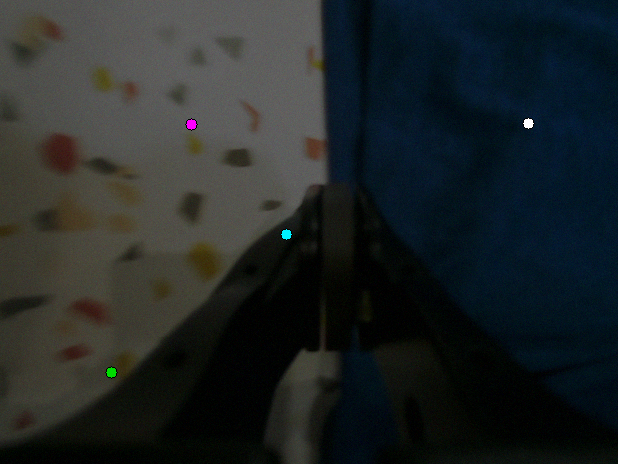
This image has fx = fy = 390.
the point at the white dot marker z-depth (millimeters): 135
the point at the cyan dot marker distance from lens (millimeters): 100
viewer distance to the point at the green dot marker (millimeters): 159
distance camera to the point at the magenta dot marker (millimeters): 140
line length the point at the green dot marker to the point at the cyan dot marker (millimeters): 109
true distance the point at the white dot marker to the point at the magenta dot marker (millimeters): 121
